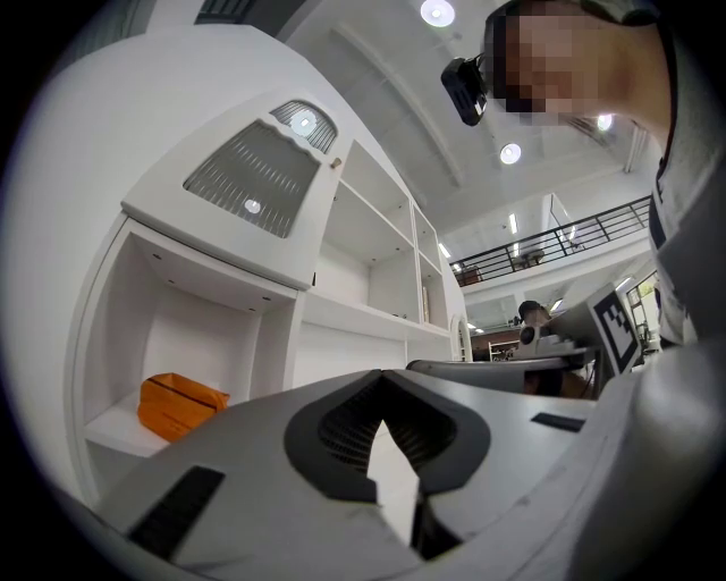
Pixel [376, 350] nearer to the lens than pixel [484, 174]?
yes
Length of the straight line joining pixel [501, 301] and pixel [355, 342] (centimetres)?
441.2
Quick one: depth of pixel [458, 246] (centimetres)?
530.1
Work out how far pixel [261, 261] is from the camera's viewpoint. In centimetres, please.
20.7
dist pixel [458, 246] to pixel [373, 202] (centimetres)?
546.8
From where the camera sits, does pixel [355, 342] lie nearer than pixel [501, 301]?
yes
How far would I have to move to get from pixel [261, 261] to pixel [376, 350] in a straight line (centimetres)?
58.3
